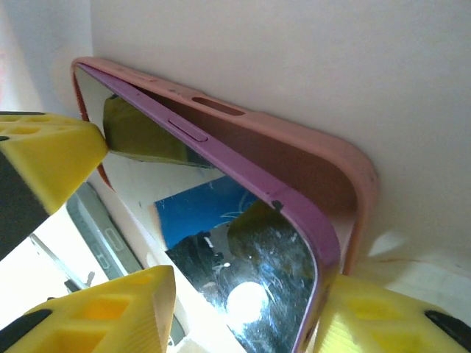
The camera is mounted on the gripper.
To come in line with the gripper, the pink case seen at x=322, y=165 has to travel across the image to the left.
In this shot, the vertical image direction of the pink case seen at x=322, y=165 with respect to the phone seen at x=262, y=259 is up.
